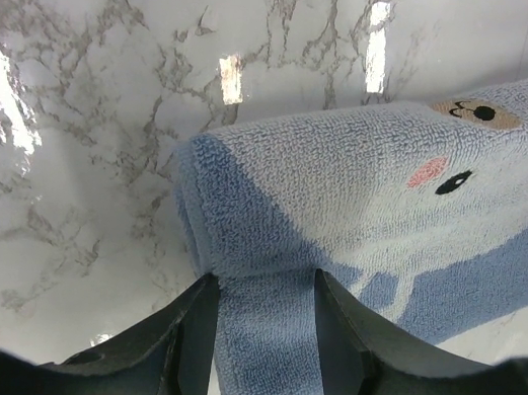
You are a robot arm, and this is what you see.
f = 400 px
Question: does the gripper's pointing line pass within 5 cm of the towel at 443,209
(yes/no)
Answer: no

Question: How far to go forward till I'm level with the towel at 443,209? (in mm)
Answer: 24

